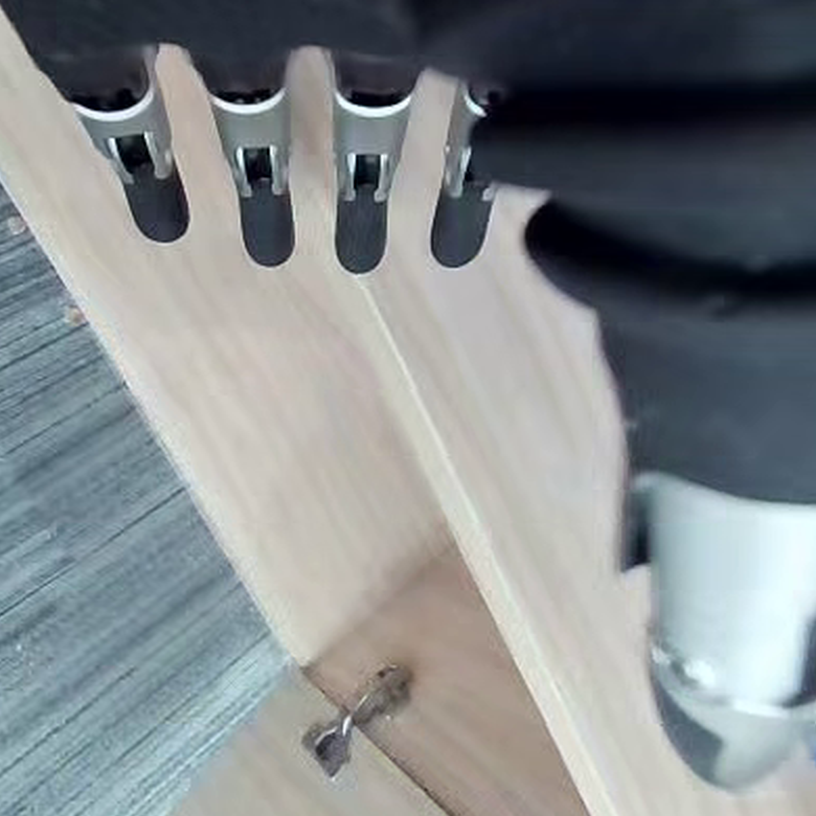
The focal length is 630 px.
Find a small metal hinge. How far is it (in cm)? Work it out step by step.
Pixel: (327, 741)
Opposite edges: (316, 758), (407, 668)
Span in the image = sqrt((407 - 316)^2 + (758 - 668)^2) = 128 px
True span ≈ 10.3 cm
Depth = focal length * true span / span in the image = 630 * 10.3 / 128 = 50.7 cm
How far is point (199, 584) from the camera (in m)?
0.633
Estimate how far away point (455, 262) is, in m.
0.155
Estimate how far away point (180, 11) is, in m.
0.063
